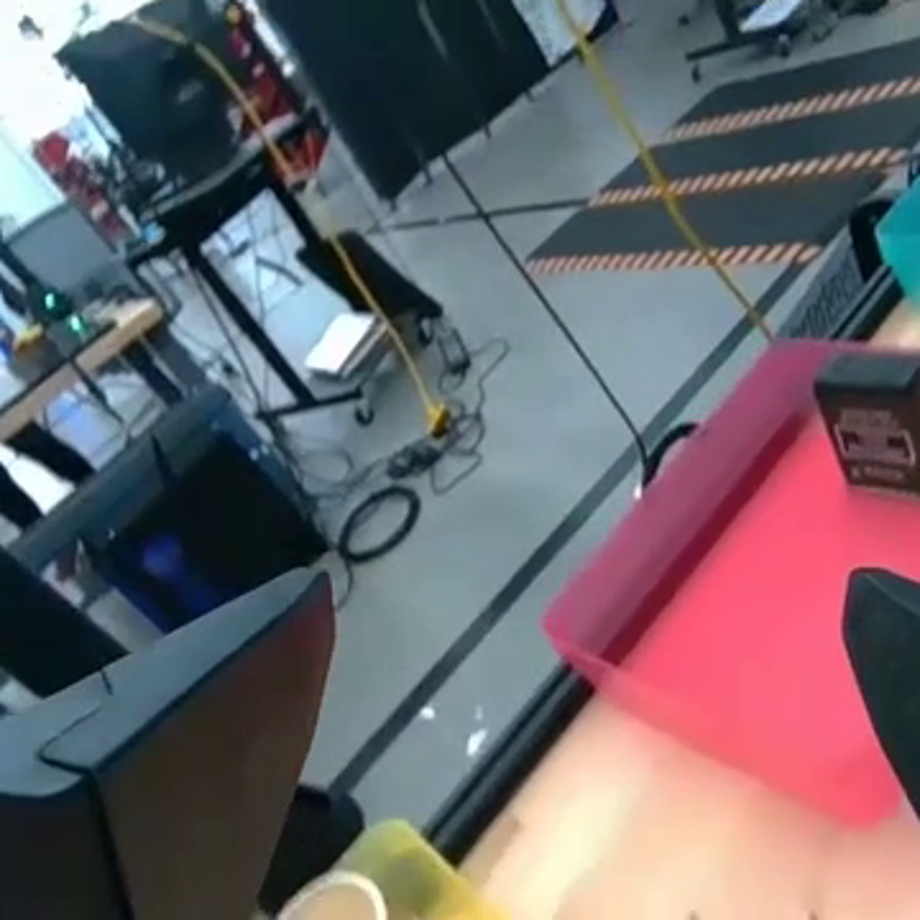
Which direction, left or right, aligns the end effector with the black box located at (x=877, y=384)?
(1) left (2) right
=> 2
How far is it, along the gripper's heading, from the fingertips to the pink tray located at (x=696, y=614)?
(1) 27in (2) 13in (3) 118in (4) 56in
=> 2
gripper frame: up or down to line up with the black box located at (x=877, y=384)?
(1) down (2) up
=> 1
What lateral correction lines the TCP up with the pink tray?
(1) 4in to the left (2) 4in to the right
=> 2
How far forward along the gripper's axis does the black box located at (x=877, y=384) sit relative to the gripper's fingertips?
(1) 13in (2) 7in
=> 1
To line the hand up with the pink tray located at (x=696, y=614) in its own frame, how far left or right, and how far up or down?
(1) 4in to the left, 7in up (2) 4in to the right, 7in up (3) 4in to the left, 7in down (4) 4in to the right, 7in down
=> 4
